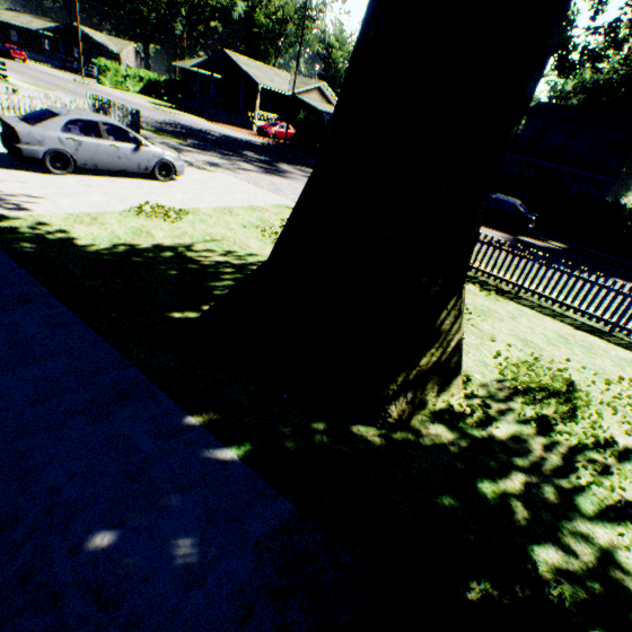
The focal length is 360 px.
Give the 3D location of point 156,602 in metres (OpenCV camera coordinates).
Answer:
(-1.12, 2.02, 2.49)

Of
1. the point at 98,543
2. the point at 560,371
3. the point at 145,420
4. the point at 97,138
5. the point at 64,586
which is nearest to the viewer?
the point at 64,586

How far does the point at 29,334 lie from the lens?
4645 millimetres

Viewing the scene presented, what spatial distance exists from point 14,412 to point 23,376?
57 cm

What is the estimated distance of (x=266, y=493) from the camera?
339cm

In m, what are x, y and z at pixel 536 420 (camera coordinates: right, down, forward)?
(3.37, 1.60, 5.33)

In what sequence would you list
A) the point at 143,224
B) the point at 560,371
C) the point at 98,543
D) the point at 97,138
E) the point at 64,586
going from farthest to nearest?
1. the point at 97,138
2. the point at 143,224
3. the point at 560,371
4. the point at 98,543
5. the point at 64,586

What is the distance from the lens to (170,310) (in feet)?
19.1

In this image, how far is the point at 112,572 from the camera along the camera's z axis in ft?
8.50

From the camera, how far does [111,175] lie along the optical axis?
12.1 m

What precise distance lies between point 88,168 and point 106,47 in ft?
238

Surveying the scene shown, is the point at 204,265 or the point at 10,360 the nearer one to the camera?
the point at 10,360

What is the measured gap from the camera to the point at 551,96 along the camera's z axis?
76.1 meters

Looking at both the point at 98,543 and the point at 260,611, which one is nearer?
the point at 260,611

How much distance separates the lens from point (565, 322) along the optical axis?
9.52 meters

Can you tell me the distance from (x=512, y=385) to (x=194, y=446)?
518cm

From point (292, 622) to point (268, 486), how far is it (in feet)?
3.75

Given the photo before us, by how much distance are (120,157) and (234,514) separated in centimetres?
1194

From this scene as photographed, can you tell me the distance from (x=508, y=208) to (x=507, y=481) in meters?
19.8

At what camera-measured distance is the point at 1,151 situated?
1163 cm

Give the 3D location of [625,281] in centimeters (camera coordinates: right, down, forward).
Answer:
(1408, -152, 1608)

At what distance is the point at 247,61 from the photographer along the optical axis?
41635 mm
